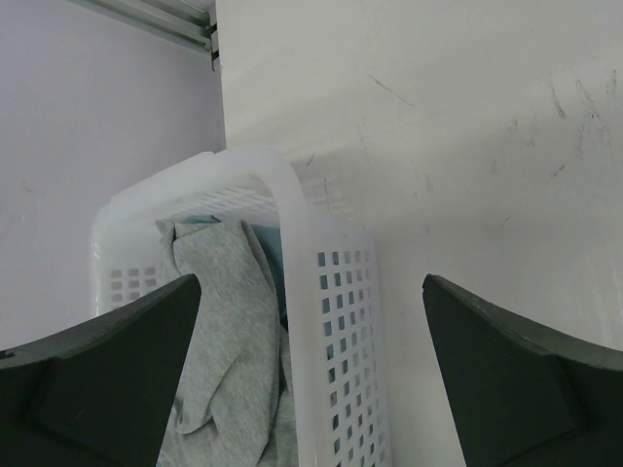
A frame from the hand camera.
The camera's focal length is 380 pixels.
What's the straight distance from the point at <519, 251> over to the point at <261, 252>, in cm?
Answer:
About 14.2 centimeters.
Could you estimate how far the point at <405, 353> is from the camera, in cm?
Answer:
About 23.0 centimeters.
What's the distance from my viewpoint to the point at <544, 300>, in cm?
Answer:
About 17.9 centimeters.
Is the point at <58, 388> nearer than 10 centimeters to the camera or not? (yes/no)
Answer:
Yes.
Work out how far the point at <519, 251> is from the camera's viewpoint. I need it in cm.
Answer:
About 18.7 centimeters.
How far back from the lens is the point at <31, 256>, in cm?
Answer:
About 30.5 centimeters.
